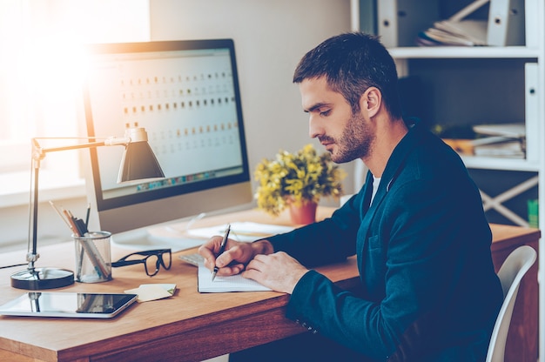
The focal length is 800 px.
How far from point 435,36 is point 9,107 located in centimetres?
148

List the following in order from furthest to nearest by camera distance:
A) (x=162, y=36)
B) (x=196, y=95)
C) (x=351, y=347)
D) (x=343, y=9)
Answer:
(x=343, y=9) > (x=162, y=36) > (x=196, y=95) > (x=351, y=347)

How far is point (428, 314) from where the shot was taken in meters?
1.44

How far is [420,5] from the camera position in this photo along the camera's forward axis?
9.84 feet

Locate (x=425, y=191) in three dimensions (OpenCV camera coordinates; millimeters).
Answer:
(286, 19, 1494)

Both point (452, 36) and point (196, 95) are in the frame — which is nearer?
point (196, 95)

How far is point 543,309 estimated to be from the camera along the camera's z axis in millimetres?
2592

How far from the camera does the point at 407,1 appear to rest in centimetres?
295

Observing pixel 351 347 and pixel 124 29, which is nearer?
pixel 351 347

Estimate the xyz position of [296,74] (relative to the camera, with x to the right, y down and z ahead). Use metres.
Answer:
(0.05, -0.23, 1.70)

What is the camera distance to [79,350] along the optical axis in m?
1.30

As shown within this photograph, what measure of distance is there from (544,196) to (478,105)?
0.62m

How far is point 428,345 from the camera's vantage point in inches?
58.2

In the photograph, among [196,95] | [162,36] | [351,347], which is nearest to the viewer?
[351,347]

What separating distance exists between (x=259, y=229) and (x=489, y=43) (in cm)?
111

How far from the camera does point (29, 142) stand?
256 centimetres

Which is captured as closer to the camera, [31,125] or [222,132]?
[222,132]

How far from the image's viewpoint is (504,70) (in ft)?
9.71

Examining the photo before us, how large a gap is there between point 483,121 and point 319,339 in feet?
4.71

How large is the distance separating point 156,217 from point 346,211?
0.48 metres

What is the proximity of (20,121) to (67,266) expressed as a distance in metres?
0.89

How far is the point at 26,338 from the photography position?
135 centimetres

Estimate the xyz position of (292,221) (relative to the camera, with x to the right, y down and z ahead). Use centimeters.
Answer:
(6, 12, 229)
